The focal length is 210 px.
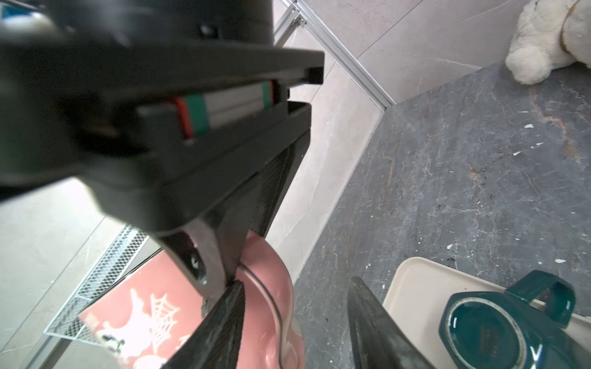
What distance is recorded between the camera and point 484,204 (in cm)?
30.1

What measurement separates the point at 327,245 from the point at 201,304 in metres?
0.478

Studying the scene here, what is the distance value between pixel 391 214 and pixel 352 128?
0.354 m

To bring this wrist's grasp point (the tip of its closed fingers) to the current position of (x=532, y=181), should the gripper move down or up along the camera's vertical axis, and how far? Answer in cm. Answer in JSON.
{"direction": "up", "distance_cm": 4.3}

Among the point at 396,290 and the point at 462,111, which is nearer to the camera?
the point at 396,290

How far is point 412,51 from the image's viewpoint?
0.564 metres

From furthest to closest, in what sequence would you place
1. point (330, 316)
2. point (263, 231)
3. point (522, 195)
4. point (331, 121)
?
point (331, 121), point (330, 316), point (522, 195), point (263, 231)

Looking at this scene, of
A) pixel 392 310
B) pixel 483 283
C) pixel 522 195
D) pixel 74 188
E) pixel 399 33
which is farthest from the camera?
pixel 399 33

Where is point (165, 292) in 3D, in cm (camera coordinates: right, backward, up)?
(-6.2, -10.0, -5.3)

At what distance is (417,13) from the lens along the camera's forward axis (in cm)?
48.7

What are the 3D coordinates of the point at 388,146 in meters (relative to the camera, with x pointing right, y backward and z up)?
(0.259, -0.572, 0.076)

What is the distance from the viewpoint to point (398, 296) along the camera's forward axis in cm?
32.5

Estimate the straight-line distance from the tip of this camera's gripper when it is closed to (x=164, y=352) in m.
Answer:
0.068

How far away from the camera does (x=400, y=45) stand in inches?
22.32

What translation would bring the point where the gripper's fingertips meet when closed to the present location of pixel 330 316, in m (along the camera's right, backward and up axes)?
(0.071, -0.319, -0.212)

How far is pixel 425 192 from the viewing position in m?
0.394

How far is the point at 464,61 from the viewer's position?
51.6 cm

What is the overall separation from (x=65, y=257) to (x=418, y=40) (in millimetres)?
951

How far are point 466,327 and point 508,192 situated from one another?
22.4 cm

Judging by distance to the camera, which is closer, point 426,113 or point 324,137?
point 426,113

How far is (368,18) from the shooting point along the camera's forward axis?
55.8 centimetres

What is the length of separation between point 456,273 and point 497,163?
0.176m

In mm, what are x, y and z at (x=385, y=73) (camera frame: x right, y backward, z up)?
(288, -661, 308)

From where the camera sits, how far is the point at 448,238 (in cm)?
31.6

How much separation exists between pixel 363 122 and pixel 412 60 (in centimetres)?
21.2

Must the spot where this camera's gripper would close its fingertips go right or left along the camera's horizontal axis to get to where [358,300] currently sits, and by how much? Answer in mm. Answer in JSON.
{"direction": "right", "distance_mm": 24}

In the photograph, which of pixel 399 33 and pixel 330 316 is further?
pixel 399 33
